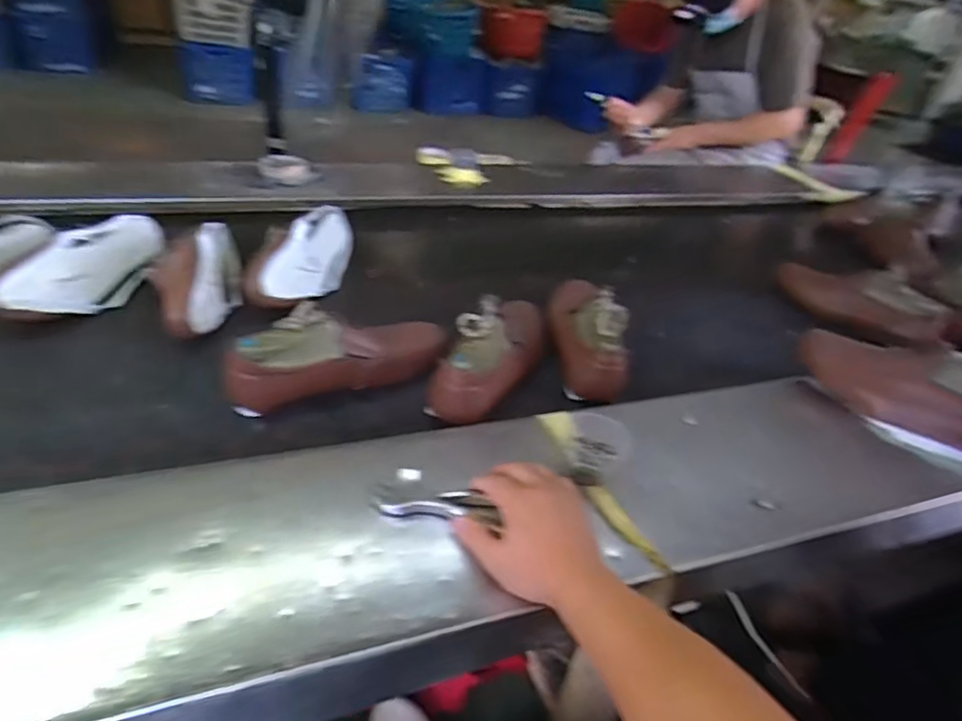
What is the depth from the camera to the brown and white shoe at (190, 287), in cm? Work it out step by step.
Opposite edges: (197, 226), (196, 336)
Physical span across the view ≈ 15.5 cm
Span in pixels = sqrt((197 - 196)^2 + (336 - 226)^2) = 110 px
Focal length ≈ 610 px
Distance from the camera = focal length * physical span / span in pixels = 610 * 15.5 / 110 = 86.0 cm
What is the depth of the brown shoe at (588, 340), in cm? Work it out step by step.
Opposite edges: (589, 282), (588, 402)
Physical span across the view ≈ 16.8 cm
Span in pixels = sqrt((589 - 588)^2 + (402 - 282)^2) = 120 px
Distance from the camera = focal length * physical span / span in pixels = 610 * 16.8 / 120 = 85.4 cm
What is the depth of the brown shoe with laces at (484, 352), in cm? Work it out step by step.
Opposite edges: (514, 300), (461, 424)
Physical span across the view ≈ 17.3 cm
Span in pixels = sqrt((514 - 461)^2 + (424 - 300)^2) = 135 px
Distance from the camera = focal length * physical span / span in pixels = 610 * 17.3 / 135 = 78.2 cm
